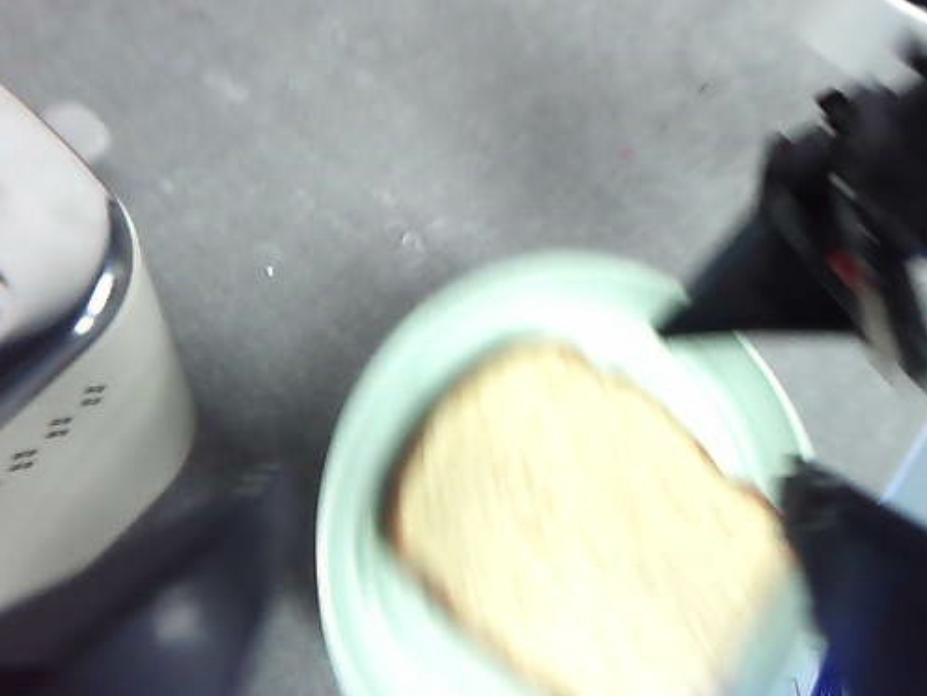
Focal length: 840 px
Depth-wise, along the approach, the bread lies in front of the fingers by 4.3 inches.
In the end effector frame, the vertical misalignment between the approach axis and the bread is 3.0 inches down.
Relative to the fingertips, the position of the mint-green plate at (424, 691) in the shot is lower.
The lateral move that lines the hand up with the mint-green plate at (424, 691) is 1.4 inches to the left.
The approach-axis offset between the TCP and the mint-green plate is 3.6 inches.
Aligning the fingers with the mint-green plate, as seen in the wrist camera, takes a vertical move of 5.1 inches down.
